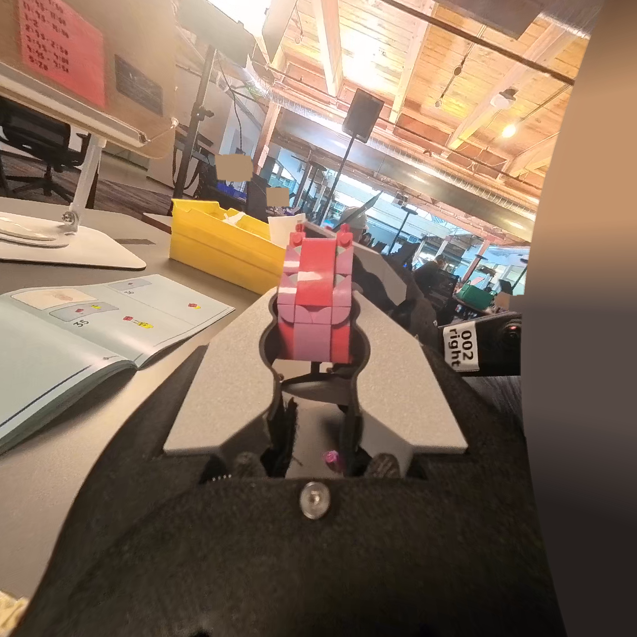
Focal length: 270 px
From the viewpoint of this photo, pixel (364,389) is 78 millimeters away.
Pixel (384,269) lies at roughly 185 millimeters from the camera.
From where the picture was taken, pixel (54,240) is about 339 millimeters away.
